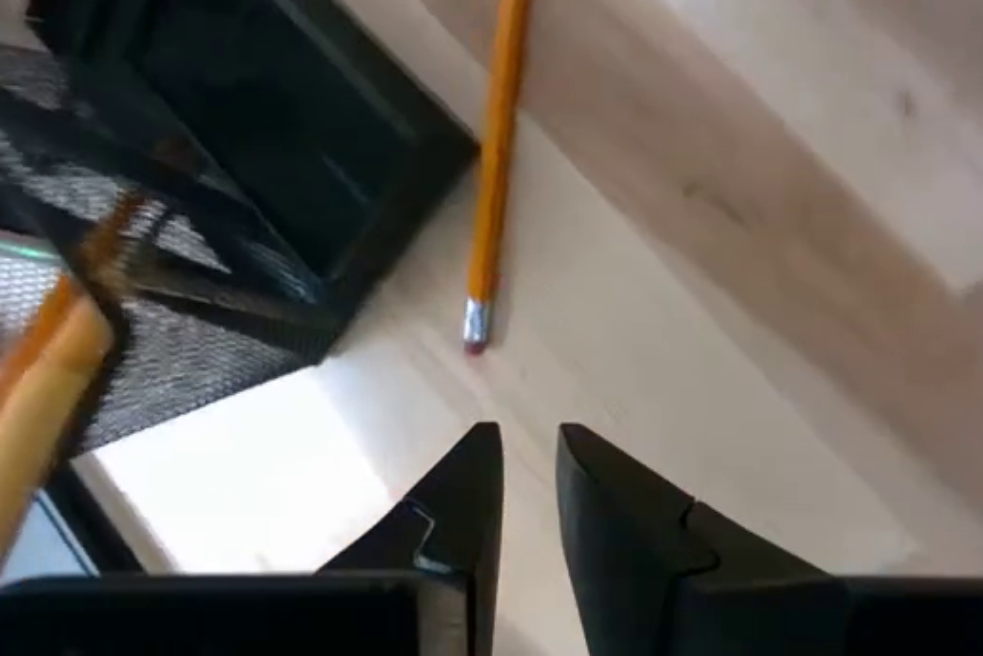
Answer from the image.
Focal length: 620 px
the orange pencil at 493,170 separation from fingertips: 104 mm
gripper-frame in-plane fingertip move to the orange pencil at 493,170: 7 mm to the left and 43 mm up
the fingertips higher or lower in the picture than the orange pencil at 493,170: lower
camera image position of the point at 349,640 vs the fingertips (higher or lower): lower
